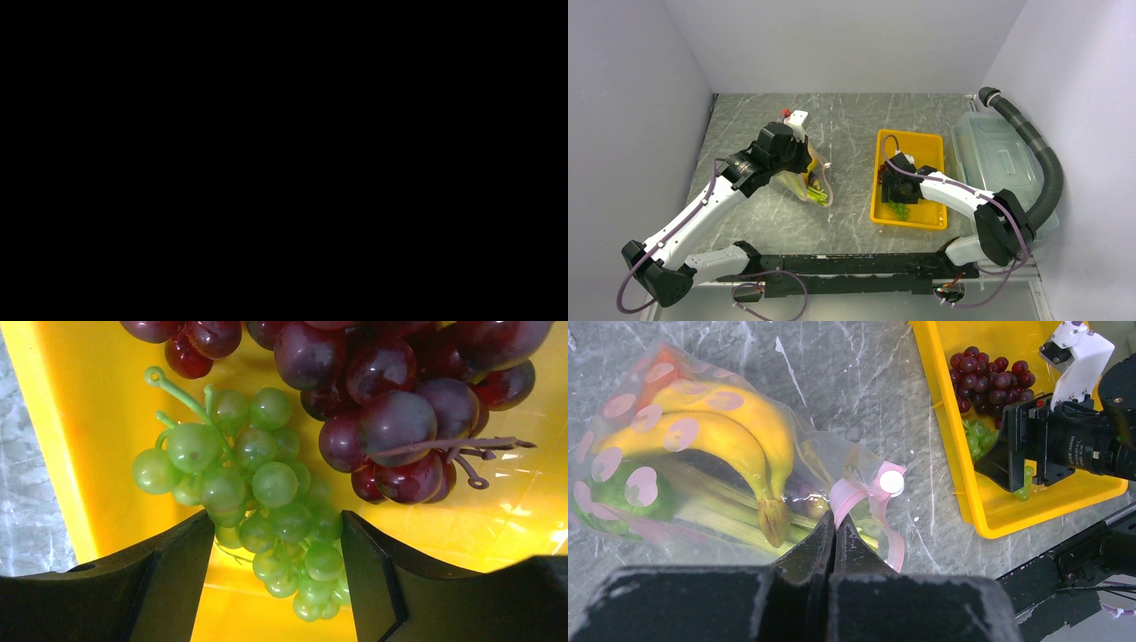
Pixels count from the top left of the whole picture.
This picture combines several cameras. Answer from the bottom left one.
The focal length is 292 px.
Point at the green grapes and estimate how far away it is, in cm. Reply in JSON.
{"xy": [268, 487], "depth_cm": 10.9}
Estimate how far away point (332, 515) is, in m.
0.130
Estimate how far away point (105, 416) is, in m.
0.103
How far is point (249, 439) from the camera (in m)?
0.114
